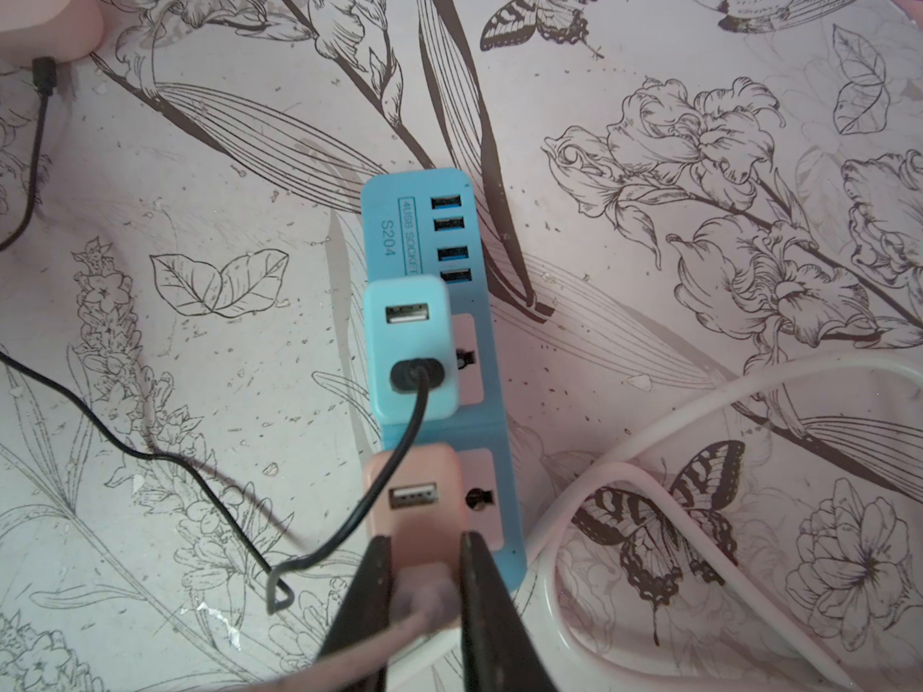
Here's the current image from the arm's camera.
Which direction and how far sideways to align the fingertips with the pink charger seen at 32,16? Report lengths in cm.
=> left 18.9 cm
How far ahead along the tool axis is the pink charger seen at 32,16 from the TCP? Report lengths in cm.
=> 17.0 cm
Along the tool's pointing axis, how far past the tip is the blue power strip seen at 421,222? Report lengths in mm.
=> 108 mm
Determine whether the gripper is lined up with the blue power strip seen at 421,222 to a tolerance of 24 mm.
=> no
